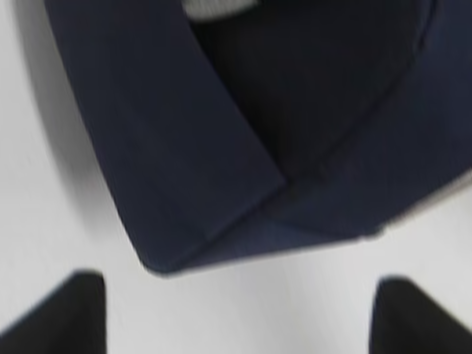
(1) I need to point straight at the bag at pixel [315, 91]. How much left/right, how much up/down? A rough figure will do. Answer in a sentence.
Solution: Move the gripper 2 cm right and 2 cm up.
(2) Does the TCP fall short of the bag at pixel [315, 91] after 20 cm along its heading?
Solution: No.
